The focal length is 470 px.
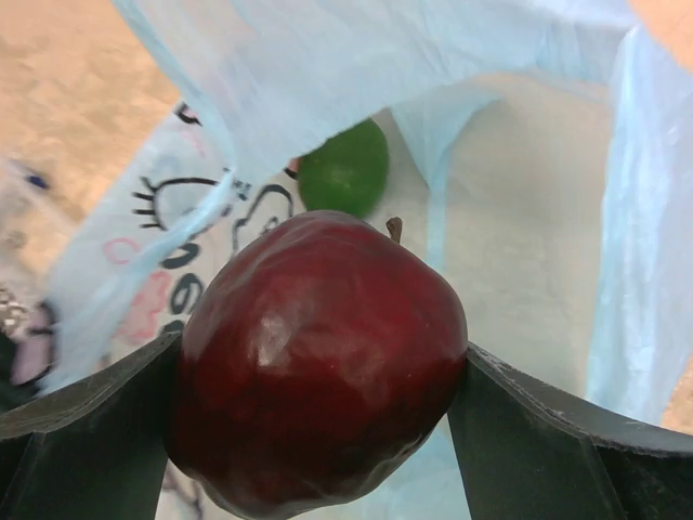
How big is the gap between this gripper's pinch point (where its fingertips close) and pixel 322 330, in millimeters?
48

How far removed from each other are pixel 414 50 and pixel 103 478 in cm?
19.5

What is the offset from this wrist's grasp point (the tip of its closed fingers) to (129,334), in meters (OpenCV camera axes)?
(-0.069, -0.001, 0.020)

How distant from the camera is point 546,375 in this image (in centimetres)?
33.9

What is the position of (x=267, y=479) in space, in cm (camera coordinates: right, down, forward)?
(-1.8, 5.0, 10.4)

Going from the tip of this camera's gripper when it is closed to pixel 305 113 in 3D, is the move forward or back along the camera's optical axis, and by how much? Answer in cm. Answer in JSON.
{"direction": "forward", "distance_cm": 5.6}

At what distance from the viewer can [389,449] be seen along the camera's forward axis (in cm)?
10.8

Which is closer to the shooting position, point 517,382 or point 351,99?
point 517,382

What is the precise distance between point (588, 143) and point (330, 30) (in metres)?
0.247

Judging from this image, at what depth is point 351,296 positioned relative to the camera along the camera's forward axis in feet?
0.348

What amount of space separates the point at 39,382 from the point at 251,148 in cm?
11.7

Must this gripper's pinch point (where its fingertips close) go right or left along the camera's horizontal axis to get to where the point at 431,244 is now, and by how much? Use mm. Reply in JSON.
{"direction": "right", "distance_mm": 74}

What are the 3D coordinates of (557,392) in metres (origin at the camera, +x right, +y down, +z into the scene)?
(0.043, 0.027, 0.098)

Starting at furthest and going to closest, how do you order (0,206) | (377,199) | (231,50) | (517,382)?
(0,206), (377,199), (231,50), (517,382)

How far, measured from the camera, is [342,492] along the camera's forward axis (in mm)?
108

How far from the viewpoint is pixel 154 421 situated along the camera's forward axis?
0.112 m

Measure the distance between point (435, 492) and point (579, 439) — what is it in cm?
30.1

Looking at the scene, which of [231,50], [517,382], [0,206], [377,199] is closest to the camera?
[517,382]

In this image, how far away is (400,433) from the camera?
0.355 feet

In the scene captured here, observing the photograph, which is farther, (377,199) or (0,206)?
(0,206)

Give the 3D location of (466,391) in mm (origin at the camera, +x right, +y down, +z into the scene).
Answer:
(31, 35, 126)

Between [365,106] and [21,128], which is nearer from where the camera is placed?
[365,106]

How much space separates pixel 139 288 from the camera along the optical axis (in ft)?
0.578

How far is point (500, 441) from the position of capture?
4.04 inches

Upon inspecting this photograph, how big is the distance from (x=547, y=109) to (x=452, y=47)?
7.19 inches

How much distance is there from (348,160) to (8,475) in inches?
11.39

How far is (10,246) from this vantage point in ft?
1.323
